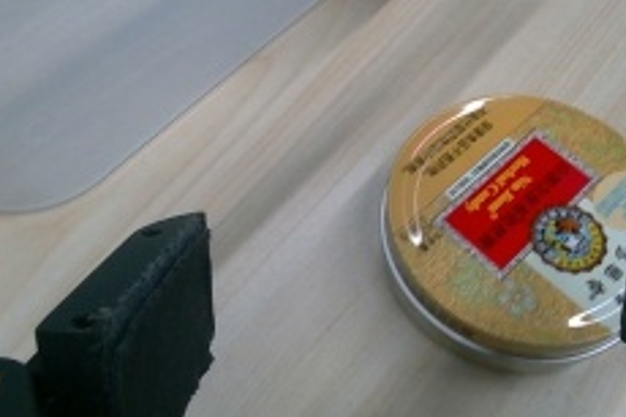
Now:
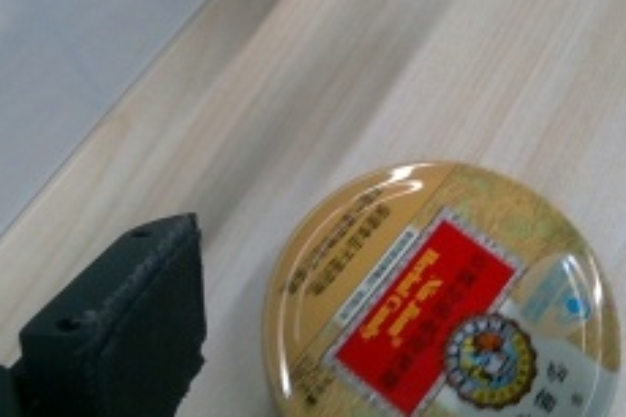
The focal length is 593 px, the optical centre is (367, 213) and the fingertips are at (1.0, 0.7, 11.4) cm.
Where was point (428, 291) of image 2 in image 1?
[520, 184]
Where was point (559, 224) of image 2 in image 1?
out of view
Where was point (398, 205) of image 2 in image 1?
[499, 123]
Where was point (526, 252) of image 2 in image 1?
[601, 167]
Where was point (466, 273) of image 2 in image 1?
[552, 176]
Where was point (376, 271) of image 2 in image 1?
[480, 165]
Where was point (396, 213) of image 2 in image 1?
[497, 128]
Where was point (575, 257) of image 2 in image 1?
out of view
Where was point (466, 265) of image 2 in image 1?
[552, 170]
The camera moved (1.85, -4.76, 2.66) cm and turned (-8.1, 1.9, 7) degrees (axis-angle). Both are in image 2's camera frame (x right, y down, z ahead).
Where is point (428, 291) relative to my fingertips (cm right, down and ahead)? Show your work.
Same point in image 1: (520, 184)
Lens distortion: small
With the camera's turn undone = (520, 184) rotated by (8.1, -1.9, -7) degrees = (492, 82)
Shift in y = 82 - 291 = -209 px
Pixels from centre = 82 - 213 = -131 px
Depth = (focal length × move down - pixels from centre × move ahead) / shift = (593 × (-4.76) - (-131) × 2.66) / (-209) = (-2822.68 - (-348.46)) / (-209) = -2474.22 / (-209) = 11.8 cm
Right of the camera = (x - centre x) × depth / focal length = (428 - 367) × 11.8 / 593 = 1.2 cm
Down from the camera = (y - centre y) × depth / focal length = (291 - 213) × 11.8 / 593 = 1.6 cm
From the fingertips = (right, down, depth) - fingertips = (1.2, 1.6, 11.8) - (1.0, 0.7, 11.4) = (0.2, 0.9, 0.4) cm
Would the fingertips close on that exact spot? yes
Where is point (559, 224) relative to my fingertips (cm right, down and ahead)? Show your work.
Same point in image 1: out of view, so can't triangulate
Depth ≈ 12.3 cm
Right of the camera = (x - centre x) × depth / focal length = (559 - 367) × 12.3 / 593 = 4.0 cm
Down from the camera = (y - centre y) × depth / focal length = (224 - 213) × 12.3 / 593 = 0.2 cm
From the fingertips = (right, down, depth) - fingertips = (4.0, 0.2, 12.3) - (1.0, 0.7, 11.4) = (3.0, -0.5, 0.9) cm
Would the fingertips close on that exact spot? maybe
